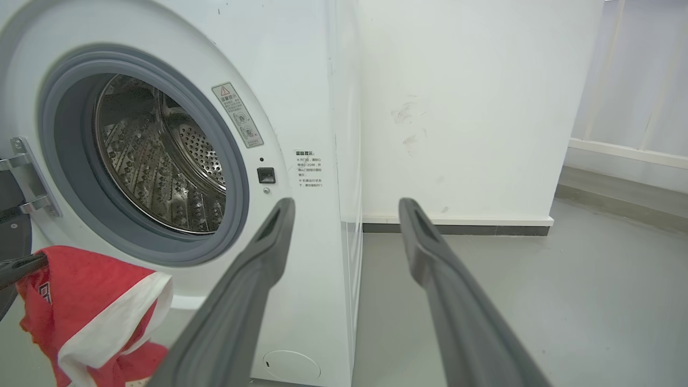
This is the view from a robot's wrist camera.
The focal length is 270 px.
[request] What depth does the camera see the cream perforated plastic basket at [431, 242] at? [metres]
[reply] Cream perforated plastic basket not found.
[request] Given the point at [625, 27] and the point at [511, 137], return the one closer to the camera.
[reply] The point at [511, 137].
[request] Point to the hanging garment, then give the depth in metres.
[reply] [91, 301], 0.228 m
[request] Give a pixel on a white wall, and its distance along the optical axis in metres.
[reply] [456, 107], 0.843 m
